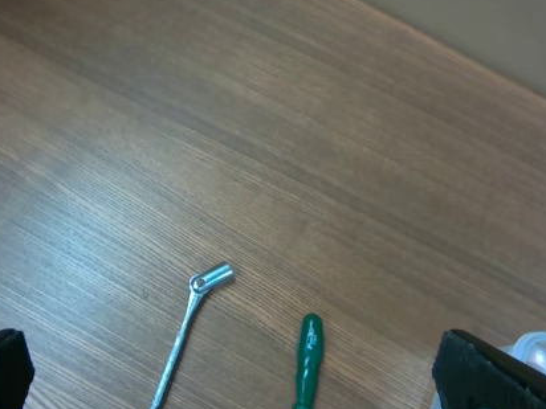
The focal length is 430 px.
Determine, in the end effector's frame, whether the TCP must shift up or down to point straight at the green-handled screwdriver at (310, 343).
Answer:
It's down.
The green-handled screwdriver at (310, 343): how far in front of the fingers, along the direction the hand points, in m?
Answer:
About 0.177 m along the axis.
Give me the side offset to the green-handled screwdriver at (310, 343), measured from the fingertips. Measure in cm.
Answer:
Should be 5.8 cm to the right.
